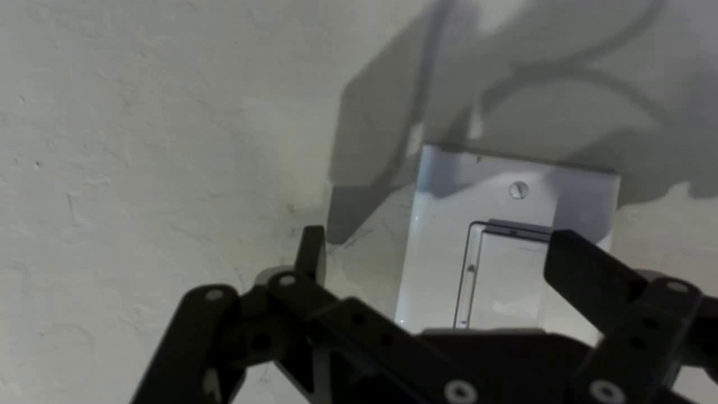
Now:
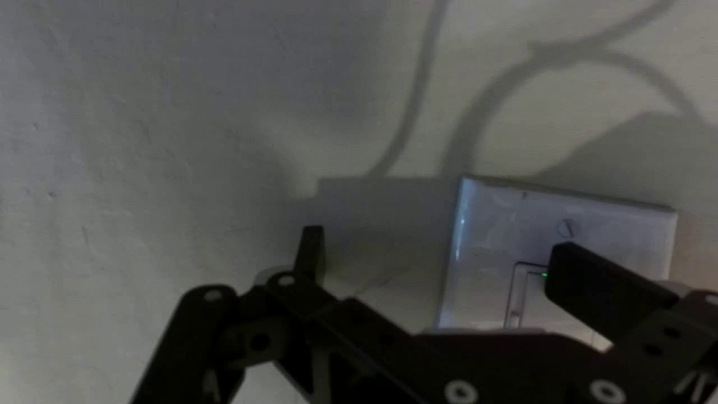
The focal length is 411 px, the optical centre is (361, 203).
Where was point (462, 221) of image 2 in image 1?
[422, 185]
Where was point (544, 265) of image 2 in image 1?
[498, 225]
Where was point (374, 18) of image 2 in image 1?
out of view
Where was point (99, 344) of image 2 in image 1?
[82, 305]
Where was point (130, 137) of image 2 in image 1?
[113, 110]
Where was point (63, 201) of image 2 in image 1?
[50, 171]
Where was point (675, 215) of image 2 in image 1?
[618, 177]
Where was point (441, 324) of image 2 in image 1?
[402, 281]
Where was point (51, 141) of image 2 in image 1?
[39, 115]
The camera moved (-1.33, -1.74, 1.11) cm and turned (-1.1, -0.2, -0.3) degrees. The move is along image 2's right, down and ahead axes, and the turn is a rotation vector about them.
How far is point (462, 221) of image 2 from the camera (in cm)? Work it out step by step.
Same point in image 1: (422, 185)
Lens distortion: small
With the camera's turn undone = (422, 185) rotated by (1.1, 0.2, 0.3) degrees = (424, 177)
Parallax in y = 177 - 221 = -44 px
Pixels from centre = 177 - 203 = -26 px
Depth = (focal length · move down - pixels from centre · move ahead) / parallax = (411 · (-1.74) - (-26) · 1.11) / (-44) = (-715.14 - (-28.86)) / (-44) = -686.28 / (-44) = 15.6 cm
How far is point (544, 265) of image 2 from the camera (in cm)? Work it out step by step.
Same point in image 1: (498, 225)
Lens distortion: small
With the camera's turn undone = (498, 225) rotated by (1.1, 0.2, 0.3) degrees = (499, 218)
Parallax in y = 218 - 265 = -47 px
Pixels from centre = 218 - 203 = 15 px
Depth = (focal length · move down - pixels from centre · move ahead) / parallax = (411 · (-1.74) - 15 · 1.11) / (-47) = (-715.14 - 16.65) / (-47) = -731.79 / (-47) = 15.6 cm
